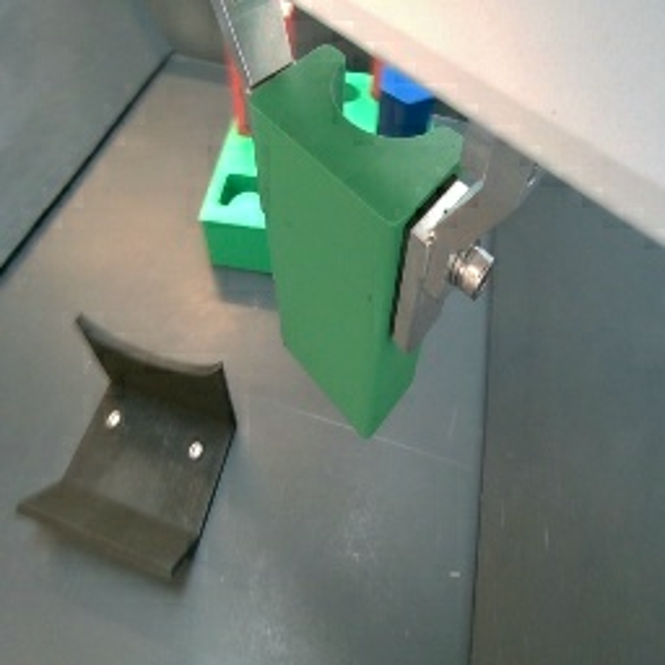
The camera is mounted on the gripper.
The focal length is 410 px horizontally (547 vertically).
**Question:** depth from camera for the point at x=518, y=284
Report lengths in cm. Return JSON.
**Answer:** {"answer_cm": 39.3}

**Question:** which one closer to camera, the point at x=229, y=193 or the point at x=593, y=180? Return JSON.
**Answer:** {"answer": "point at x=593, y=180"}

**Question:** distance camera the point at x=411, y=268
Report lengths in cm. Return JSON.
**Answer:** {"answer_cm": 10.9}

